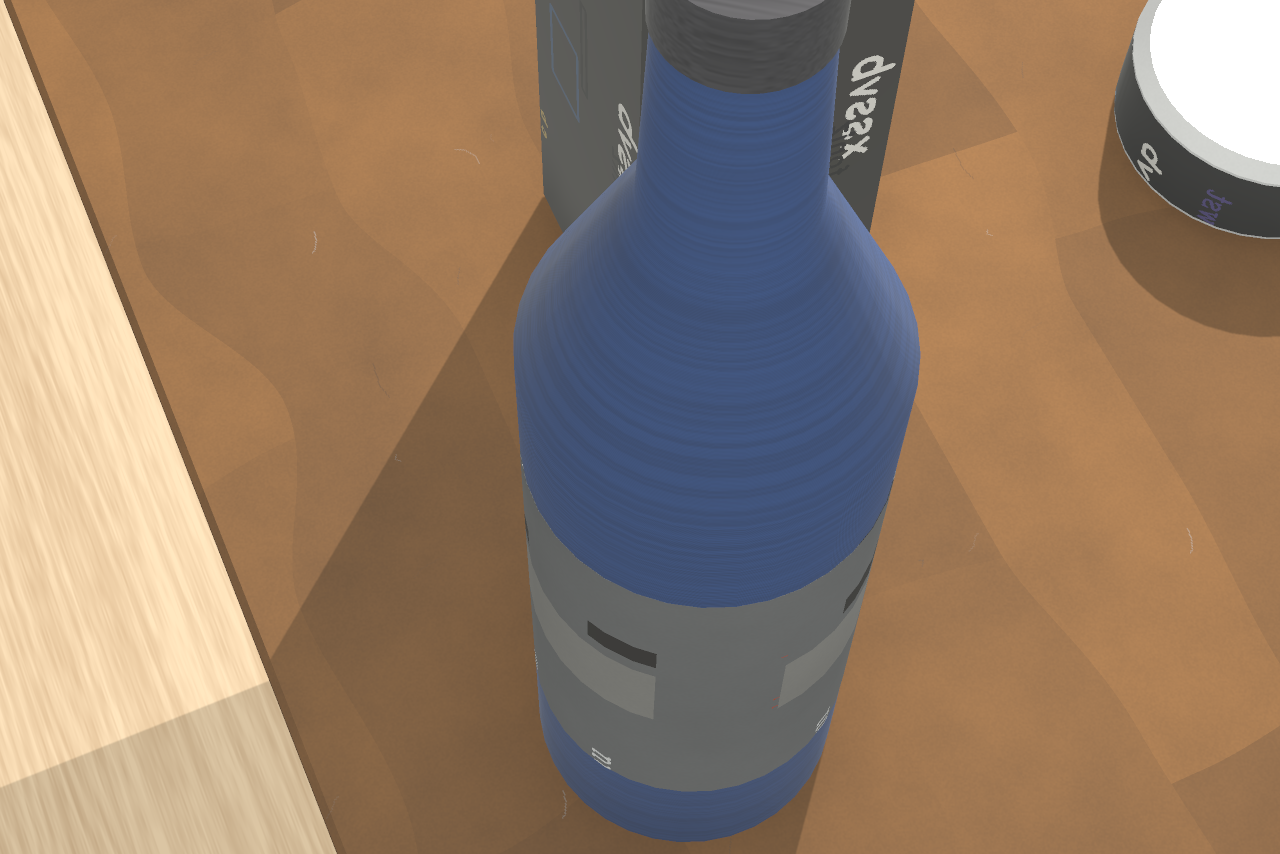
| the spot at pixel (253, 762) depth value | 1242 millimeters. |
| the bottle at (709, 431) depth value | 381 millimeters. |
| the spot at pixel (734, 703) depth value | 474 millimeters. |
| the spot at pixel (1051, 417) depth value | 618 millimeters. |
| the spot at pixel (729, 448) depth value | 384 millimeters. |
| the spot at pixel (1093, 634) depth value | 588 millimeters. |
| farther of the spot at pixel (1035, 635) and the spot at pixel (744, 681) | The spot at pixel (1035, 635). |
